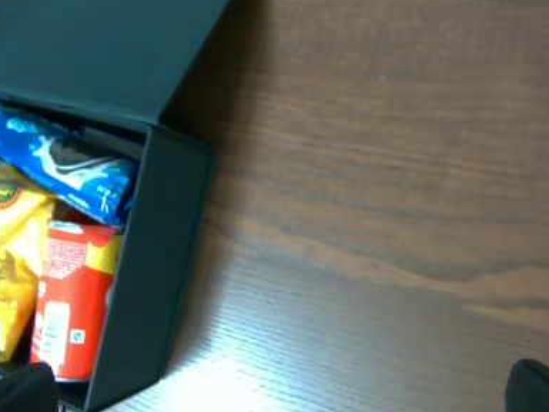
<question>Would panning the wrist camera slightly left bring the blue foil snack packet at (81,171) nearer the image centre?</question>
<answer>yes</answer>
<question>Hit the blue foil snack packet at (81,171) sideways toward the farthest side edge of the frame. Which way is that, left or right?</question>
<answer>right</answer>
